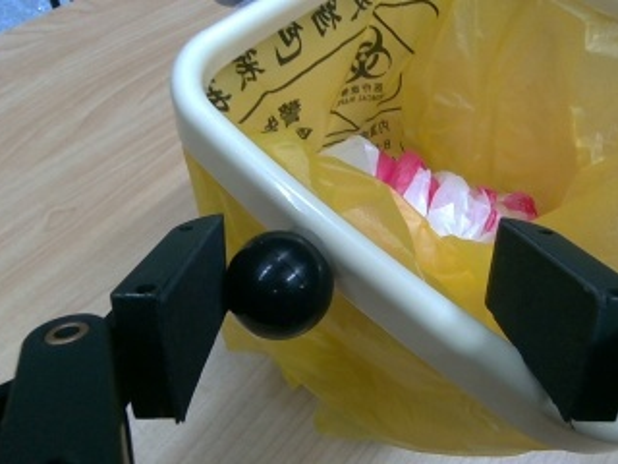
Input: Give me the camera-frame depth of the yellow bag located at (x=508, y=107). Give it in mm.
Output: 213
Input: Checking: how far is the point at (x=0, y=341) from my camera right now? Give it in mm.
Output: 227
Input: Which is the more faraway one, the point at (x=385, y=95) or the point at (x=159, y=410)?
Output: point at (x=385, y=95)
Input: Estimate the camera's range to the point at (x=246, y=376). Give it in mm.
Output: 222
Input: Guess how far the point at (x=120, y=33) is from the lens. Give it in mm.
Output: 354
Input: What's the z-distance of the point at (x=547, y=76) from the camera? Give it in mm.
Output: 193
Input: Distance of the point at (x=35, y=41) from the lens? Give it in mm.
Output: 346
